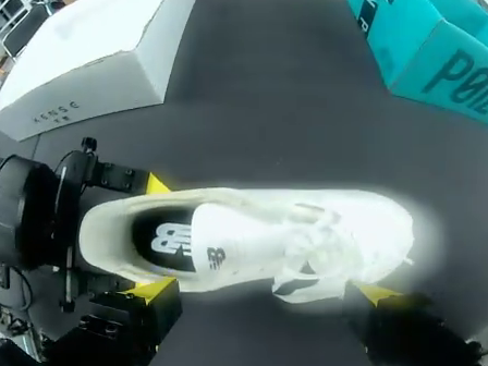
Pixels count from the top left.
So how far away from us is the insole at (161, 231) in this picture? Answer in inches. 7.6 inches.
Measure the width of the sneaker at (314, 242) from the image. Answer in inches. 2.6 inches.
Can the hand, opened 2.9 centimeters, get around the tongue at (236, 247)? No.
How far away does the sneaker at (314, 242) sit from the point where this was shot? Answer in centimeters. 16.3 centimeters.
